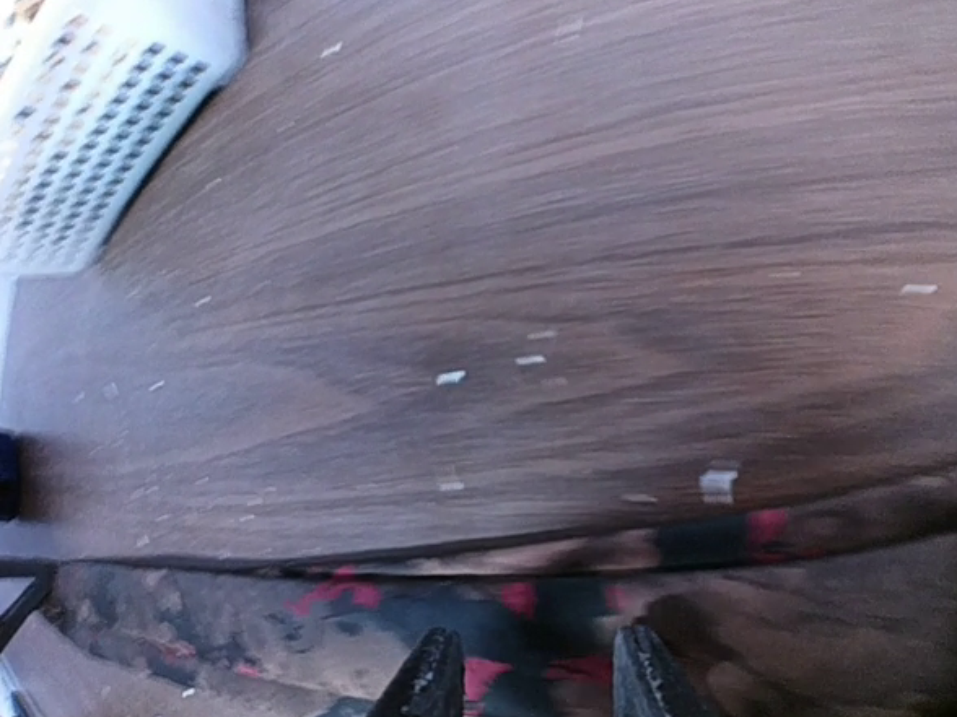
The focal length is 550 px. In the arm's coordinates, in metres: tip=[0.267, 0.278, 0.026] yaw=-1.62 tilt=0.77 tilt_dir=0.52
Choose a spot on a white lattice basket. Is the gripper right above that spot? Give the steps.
White lattice basket: pixel (124, 51)
Going straight down, the gripper lands at: (572, 632)
Error right in the image ≈ -0.168 m
Error up in the image ≈ 0.204 m
Image right, in the arm's axes = (cos(yaw), sin(yaw)) = (cos(-1.62), sin(-1.62)) = (-0.049, -0.999)
Image up, in the arm's axes = (-sin(yaw), cos(yaw)) = (0.999, -0.049)
Move = error right × image right + error up × image up = -0.168 × (-0.049, -0.999) + 0.204 × (0.999, -0.049) = (0.212, 0.158) m
Target = tip + move = (0.267, 0.278) + (0.212, 0.158) = (0.479, 0.436) m
Distance to move = √(0.212² + 0.158²) = 0.264 m
Lined up (within 0.02 m)? 0.264 ≥ 0.02, so no
